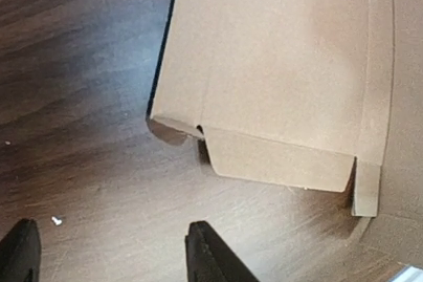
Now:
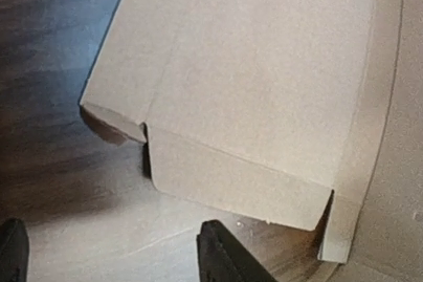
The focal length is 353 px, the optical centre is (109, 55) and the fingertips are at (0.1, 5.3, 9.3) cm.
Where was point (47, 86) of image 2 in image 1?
[115, 82]
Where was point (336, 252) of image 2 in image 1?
[367, 208]
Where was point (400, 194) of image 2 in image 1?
[411, 152]
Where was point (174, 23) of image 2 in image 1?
[210, 46]
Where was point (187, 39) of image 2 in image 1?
[222, 56]
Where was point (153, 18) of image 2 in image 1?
[194, 44]
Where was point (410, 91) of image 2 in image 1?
[408, 66]
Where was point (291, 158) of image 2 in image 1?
[317, 135]
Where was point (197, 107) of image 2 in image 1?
[237, 107]
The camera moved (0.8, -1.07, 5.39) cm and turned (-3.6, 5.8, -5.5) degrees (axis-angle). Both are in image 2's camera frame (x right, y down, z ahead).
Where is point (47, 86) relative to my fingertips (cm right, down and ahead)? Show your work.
In image 1: (115, 82)
Lens distortion: small
With the camera's turn undone = (115, 82) rotated by (3.6, -5.8, 5.5) degrees = (78, 59)
Shift in x = 78 - 47 = 31 px
Pixels from centre = 78 - 109 = -31 px
Depth = (focal length * move right - pixels from centre * move ahead) / shift = (353 * 0.8 - (-31) * 5.39) / 31 = (282.4 - (-167.09)) / 31 = 449.49 / 31 = 14.5 cm
Right of the camera = (x - centre x) * depth / focal length = (47 - 109) * 14.5 / 353 = -2.5 cm
Down from the camera = (y - centre y) * depth / focal length = (86 - 55) * 14.5 / 353 = 1.3 cm
From the fingertips = (right, down, depth) - fingertips = (-2.5, 1.3, 14.5) - (0.1, 5.3, 9.3) = (-2.6, -4.0, 5.2) cm
Between the fingers? no
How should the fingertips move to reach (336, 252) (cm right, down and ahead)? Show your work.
In image 1: (367, 208)
Lens distortion: too large to triangulate
Depth ≈ 16.8 cm
Right of the camera ≈ 14.5 cm
Down from the camera ≈ 12.5 cm
From the fingertips = (right, down, depth) - fingertips = (14.5, 12.5, 16.8) - (0.1, 5.3, 9.3) = (14.4, 7.2, 7.5) cm
Between the fingers? no
